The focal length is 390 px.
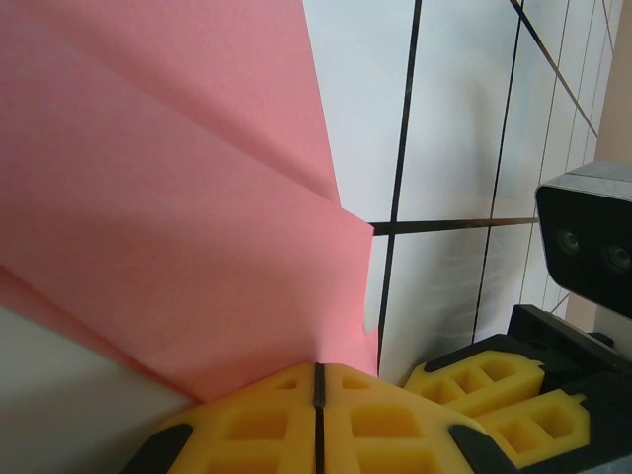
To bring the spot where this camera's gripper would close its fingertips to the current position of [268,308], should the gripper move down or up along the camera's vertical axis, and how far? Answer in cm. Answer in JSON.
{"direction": "up", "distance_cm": 1.9}

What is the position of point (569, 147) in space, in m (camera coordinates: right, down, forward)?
(0.223, -0.080, 0.339)

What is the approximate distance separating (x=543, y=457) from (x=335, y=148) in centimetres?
9.7

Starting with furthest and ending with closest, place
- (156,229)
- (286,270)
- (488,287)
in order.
(488,287)
(286,270)
(156,229)

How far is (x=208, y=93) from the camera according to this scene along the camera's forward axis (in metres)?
0.066

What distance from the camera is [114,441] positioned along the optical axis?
0.063 m

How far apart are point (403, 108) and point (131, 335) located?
94mm

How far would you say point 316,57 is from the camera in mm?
84

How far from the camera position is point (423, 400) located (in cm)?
7.2

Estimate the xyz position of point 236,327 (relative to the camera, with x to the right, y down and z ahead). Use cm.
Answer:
(-1.6, 1.8, 7.8)

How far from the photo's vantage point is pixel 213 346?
7.4cm

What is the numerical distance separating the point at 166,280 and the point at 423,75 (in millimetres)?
99

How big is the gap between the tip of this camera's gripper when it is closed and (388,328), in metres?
0.043

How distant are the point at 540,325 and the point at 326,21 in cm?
14.1

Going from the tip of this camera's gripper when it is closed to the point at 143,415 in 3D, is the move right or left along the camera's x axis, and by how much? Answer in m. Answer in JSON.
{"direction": "left", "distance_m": 0.030}

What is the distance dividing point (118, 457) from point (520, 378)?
0.394ft

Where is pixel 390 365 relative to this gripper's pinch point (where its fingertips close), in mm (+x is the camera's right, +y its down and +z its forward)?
(25, 10, 42)

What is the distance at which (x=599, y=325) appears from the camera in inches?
6.03

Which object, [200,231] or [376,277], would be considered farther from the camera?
[376,277]

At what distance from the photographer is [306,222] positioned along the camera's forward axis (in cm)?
8.9

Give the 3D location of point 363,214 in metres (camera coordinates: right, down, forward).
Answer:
(0.014, -0.007, 0.108)

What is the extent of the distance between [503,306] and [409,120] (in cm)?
17.4

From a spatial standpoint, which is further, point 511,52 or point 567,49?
point 567,49

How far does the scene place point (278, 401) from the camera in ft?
0.236

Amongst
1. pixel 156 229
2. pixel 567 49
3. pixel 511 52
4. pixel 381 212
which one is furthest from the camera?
pixel 567 49

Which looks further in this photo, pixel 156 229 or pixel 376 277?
pixel 376 277

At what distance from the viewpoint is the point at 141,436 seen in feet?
0.217
